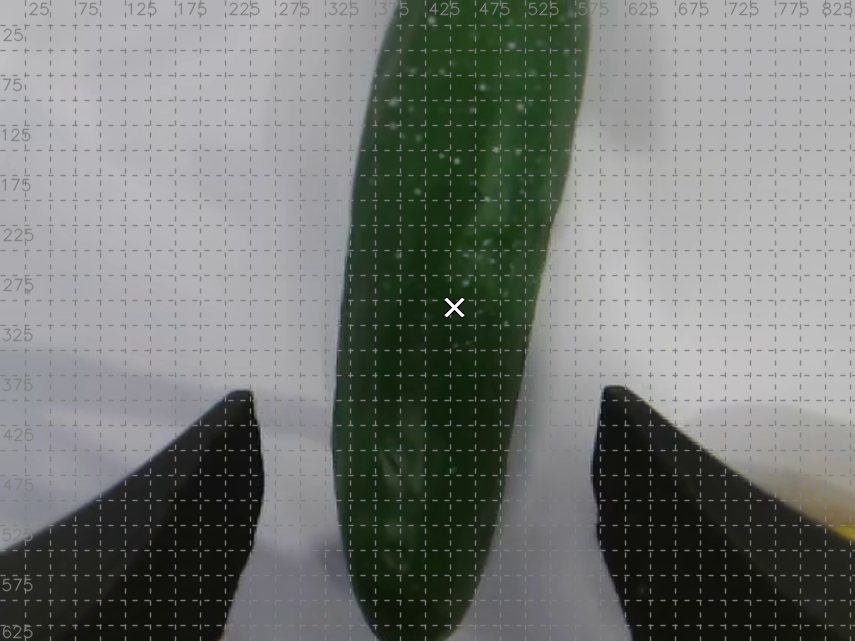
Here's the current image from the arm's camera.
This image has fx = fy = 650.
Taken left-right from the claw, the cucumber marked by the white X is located 0.7 cm right.
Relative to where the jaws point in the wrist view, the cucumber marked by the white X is 1.6 cm up.
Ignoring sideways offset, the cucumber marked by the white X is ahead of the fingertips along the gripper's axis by 2.1 cm.
